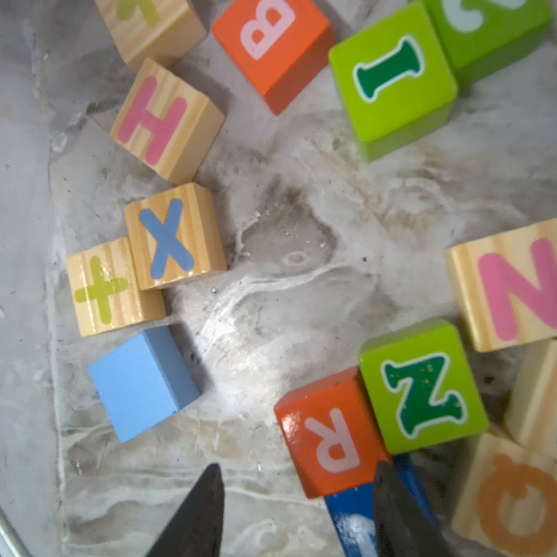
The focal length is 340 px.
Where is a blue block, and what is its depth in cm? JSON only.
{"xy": [142, 377], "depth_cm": 12.2}
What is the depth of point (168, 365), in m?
0.12
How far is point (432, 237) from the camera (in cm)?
11.2
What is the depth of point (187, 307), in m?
0.13
